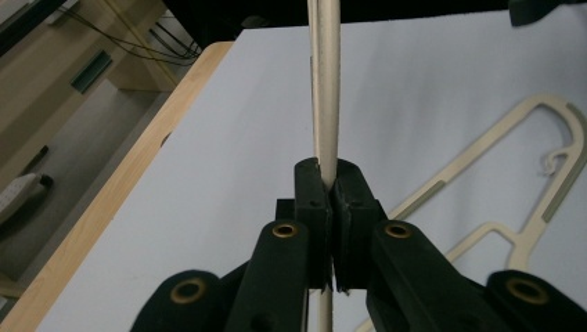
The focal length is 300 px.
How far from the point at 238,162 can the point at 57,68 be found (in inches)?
49.10

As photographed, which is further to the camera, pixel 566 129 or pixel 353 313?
pixel 566 129

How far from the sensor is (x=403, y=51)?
0.393m

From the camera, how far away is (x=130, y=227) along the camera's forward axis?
1.261 ft

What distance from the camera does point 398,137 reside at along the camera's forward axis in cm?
32.6

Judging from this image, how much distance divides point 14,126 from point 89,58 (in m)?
0.390

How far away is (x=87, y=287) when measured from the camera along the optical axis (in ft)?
1.162

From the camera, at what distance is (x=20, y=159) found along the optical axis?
1145 mm

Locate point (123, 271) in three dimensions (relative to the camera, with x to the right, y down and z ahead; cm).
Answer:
(-19.9, 12.4, 34.9)

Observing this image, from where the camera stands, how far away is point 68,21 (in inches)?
46.71

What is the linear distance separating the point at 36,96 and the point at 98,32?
0.369 m

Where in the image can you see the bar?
(323, 104)

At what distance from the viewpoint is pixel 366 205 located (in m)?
0.079

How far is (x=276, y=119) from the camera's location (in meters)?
0.404

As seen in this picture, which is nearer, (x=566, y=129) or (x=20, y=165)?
(x=566, y=129)

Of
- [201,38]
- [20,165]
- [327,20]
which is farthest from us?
[201,38]

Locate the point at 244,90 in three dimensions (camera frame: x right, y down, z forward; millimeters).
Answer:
(-76, -116, 462)

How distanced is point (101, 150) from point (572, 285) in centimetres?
187.1
